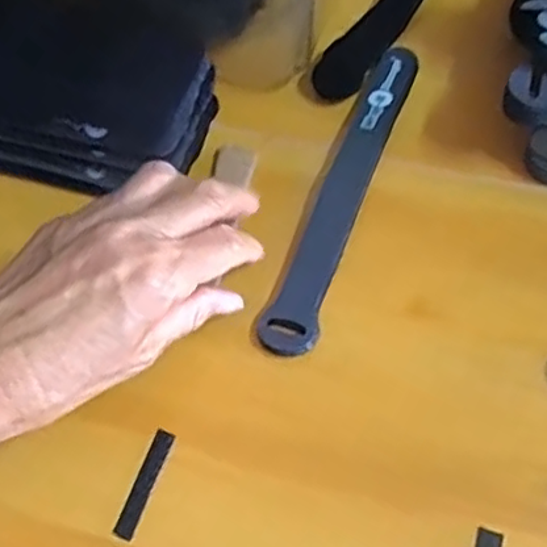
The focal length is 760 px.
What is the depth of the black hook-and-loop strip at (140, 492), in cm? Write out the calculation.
Edge pixels: (167, 431), (120, 538)
Physical size ≈ 5.0 cm
Size in the image = √((167 - 120)² + (538 - 431)²) = 117 px
Distance from the camera = focal length · physical size / size in the image = 760 · 5.0 / 117 = 32.5 cm
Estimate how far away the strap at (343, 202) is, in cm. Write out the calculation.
Edge pixels: (408, 49), (275, 355)
Physical size ≈ 17.5 cm
Size in the image = √((408 - 275)² + (355 - 49)²) = 334 px
Distance from the camera = focal length · physical size / size in the image = 760 · 17.5 / 334 = 39.8 cm
